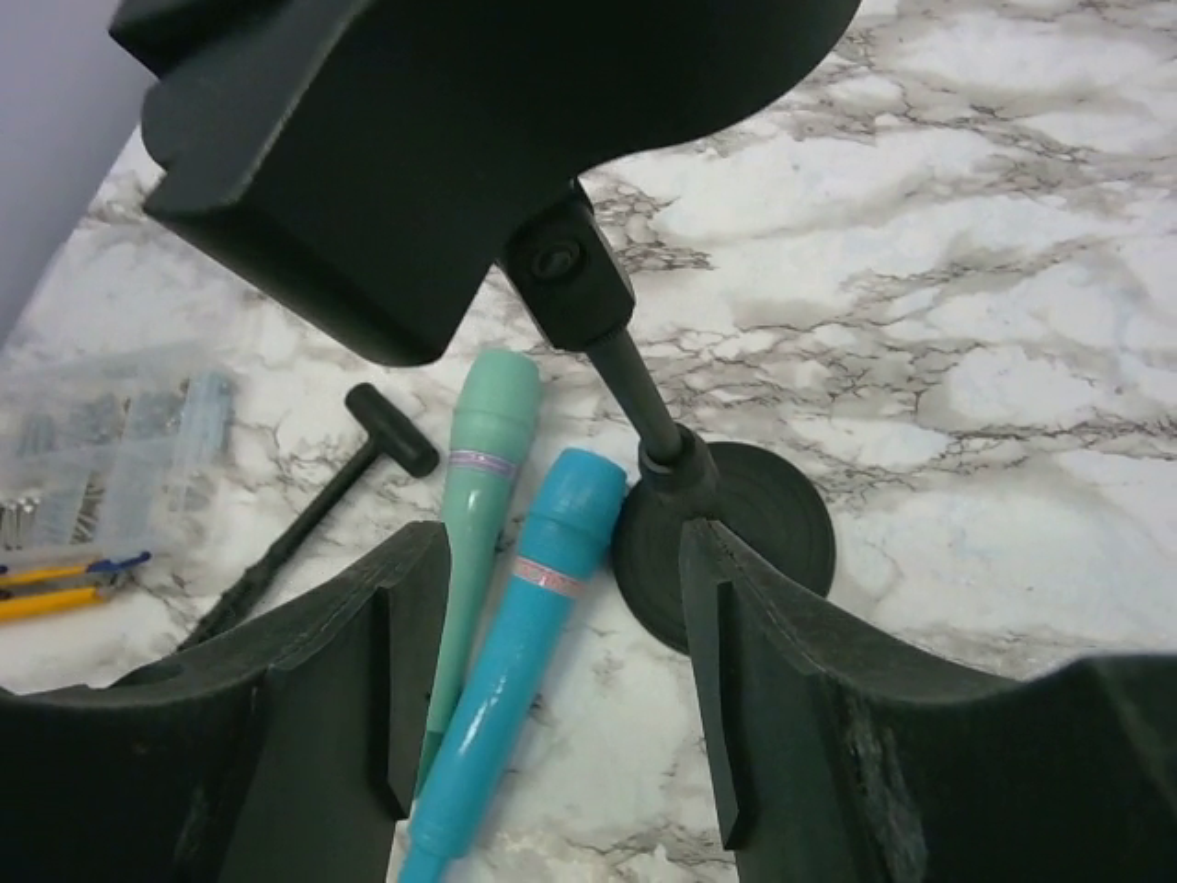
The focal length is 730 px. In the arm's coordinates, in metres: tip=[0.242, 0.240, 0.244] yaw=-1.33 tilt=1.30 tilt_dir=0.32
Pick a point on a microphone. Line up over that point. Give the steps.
Microphone: at (578, 504)
Where the gripper would land: (715, 668)
Error right in the image ≈ -0.055 m
Error up in the image ≈ 0.074 m
Image right, in the arm's axes = (cos(yaw), sin(yaw)) = (cos(-1.33), sin(-1.33)) = (0.238, -0.971)
Image up, in the arm's axes = (-sin(yaw), cos(yaw)) = (0.971, 0.238)
Move = error right × image right + error up × image up = -0.055 × (0.238, -0.971) + 0.074 × (0.971, 0.238) = (0.059, 0.071) m
Target = tip + move = (0.242, 0.240) + (0.059, 0.071) = (0.301, 0.311) m
Length of the move = √(0.059² + 0.071²) = 0.092 m
Lined up before the move (within 0.02 m)? 0.092 ≥ 0.02, so no
